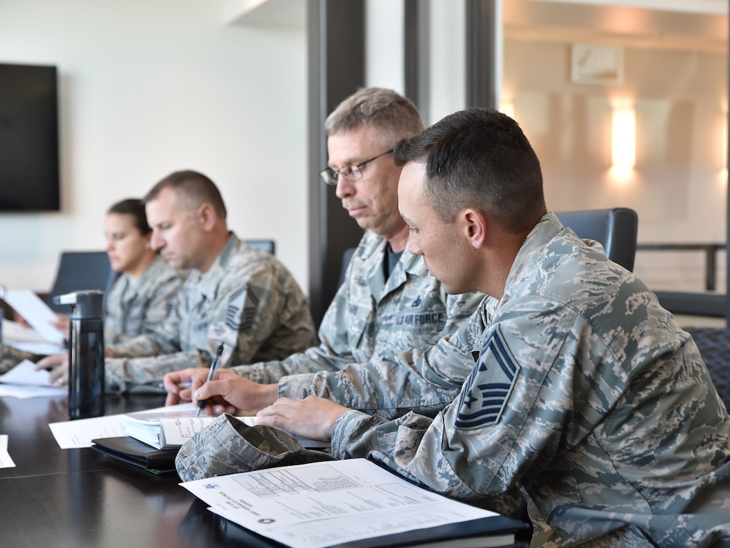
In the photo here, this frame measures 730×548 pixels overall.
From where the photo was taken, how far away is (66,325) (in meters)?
2.86

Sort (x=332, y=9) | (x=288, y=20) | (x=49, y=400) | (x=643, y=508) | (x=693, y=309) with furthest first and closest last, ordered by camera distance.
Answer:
(x=288, y=20), (x=332, y=9), (x=693, y=309), (x=49, y=400), (x=643, y=508)

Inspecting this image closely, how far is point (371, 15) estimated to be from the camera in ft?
12.1

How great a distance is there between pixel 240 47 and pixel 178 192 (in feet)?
10.4

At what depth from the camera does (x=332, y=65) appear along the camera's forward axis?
3.63 m

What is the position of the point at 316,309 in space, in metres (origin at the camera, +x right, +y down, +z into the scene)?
(-0.22, 0.16, 3.73)

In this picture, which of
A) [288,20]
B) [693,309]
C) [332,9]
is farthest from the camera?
[288,20]

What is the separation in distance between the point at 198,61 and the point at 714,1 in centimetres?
344

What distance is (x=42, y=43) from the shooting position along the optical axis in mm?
4983

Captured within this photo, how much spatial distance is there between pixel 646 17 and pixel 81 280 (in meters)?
3.08

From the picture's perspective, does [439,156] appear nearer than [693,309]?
Yes

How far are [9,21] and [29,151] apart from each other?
2.51 ft

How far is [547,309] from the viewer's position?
999mm

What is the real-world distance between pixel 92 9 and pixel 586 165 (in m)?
3.26

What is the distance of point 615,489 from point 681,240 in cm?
234

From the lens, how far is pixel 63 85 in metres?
5.07

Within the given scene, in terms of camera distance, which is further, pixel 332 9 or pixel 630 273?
pixel 332 9

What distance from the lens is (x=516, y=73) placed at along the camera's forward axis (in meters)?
3.42

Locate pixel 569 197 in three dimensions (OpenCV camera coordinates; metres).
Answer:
(0.87, -0.33, 3.49)

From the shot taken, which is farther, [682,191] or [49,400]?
[682,191]

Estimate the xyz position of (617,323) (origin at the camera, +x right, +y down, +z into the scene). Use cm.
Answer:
(31, 6, 101)

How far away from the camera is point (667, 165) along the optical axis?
3309 millimetres

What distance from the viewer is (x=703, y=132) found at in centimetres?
309
